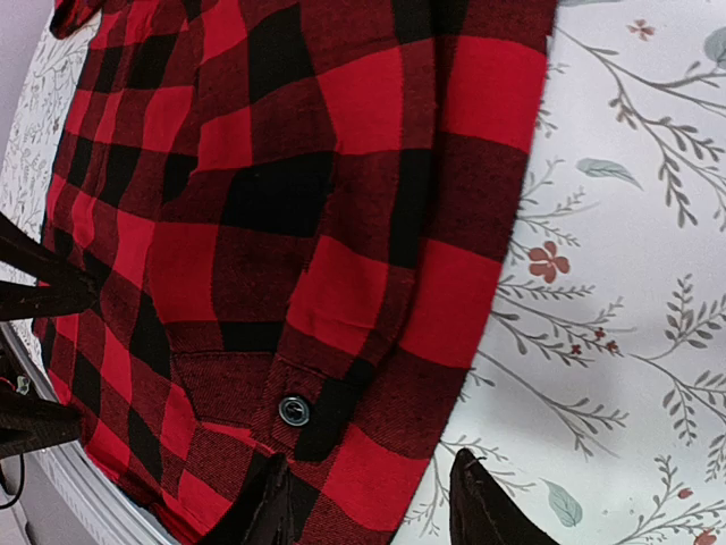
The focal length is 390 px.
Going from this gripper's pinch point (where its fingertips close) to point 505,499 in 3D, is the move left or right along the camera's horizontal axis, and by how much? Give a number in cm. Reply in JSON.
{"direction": "right", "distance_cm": 2.7}

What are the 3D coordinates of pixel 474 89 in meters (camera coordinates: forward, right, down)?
(0.120, 0.038, -0.063)

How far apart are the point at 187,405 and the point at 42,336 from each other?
218mm

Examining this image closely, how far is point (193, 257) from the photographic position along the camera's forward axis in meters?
0.126

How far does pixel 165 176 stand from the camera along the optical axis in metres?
0.191

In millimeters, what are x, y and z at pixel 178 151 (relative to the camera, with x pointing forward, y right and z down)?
(186, -101, -64)

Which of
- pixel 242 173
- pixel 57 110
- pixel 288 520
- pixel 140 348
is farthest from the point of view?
pixel 57 110

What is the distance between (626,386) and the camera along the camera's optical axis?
109 mm

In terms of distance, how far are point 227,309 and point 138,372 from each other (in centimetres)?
12.1

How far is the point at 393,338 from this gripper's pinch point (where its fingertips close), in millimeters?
46

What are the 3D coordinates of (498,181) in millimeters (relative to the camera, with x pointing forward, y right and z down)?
(121, 44, -30)

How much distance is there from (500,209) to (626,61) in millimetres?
79

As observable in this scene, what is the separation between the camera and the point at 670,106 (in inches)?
3.95

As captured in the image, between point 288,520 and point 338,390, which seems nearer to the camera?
point 288,520

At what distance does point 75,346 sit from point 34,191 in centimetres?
20.0

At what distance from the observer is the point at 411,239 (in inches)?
4.88

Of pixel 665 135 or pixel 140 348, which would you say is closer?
pixel 665 135

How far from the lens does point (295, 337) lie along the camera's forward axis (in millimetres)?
128

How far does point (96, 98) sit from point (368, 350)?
29.3 centimetres

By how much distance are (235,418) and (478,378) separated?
0.097 meters

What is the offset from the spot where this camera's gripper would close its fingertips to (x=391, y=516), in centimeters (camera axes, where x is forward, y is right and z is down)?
(4.3, 1.0, 4.8)

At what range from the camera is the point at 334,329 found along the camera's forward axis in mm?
127

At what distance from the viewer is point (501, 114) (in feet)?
0.387

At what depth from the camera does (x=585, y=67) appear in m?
0.113

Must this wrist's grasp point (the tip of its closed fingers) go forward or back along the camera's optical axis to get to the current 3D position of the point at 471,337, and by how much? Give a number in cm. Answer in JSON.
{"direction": "forward", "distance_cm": 3.5}

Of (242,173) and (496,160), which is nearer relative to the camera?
(496,160)

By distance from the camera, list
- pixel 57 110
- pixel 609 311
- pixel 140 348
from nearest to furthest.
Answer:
1. pixel 609 311
2. pixel 140 348
3. pixel 57 110
